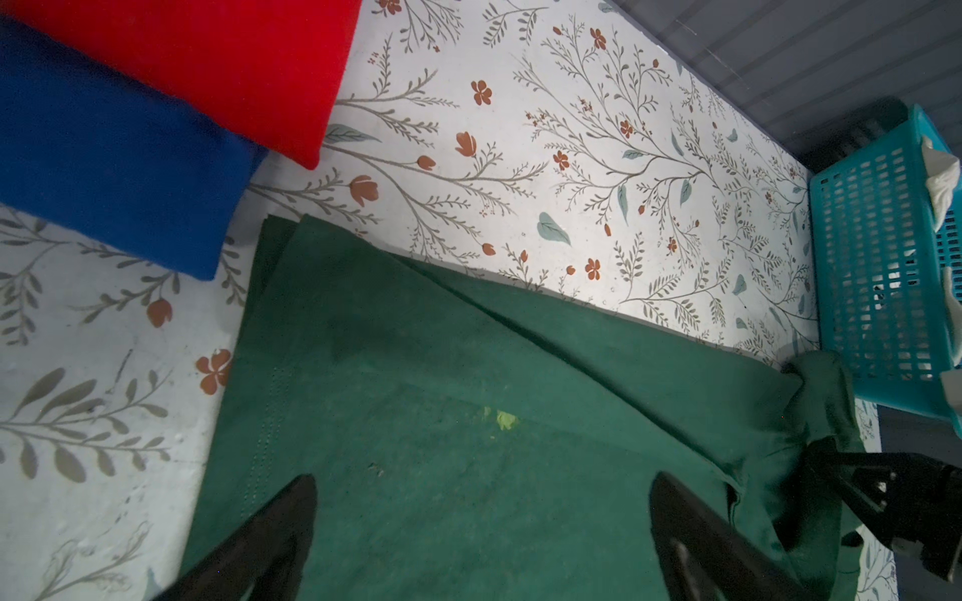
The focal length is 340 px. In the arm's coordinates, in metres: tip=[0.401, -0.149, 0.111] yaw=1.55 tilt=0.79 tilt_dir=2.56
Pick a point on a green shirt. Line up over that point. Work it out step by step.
Green shirt: pixel (417, 389)
Spot straight below the gripper: (394, 438)
Gap right in the image: about 0.012 m
Gap up in the image: about 0.022 m
Image right, in the arm's axes = (cos(yaw), sin(yaw)) = (cos(1.55), sin(1.55)) = (0.021, 1.000)
Image up, in the arm's axes = (-sin(yaw), cos(yaw)) = (-1.000, 0.021)
Move = gap right * image right + gap up * image up = 0.012 * (0.021, 1.000) + 0.022 * (-1.000, 0.021) = (-0.022, 0.012) m
Goal = tip + move = (0.401, -0.149) + (-0.022, 0.012) = (0.379, -0.137) m
Distance to move = sqrt((-0.022)^2 + 0.012^2) = 0.025 m
Lined up already (within 0.02 m)? 0.025 >= 0.02, so no
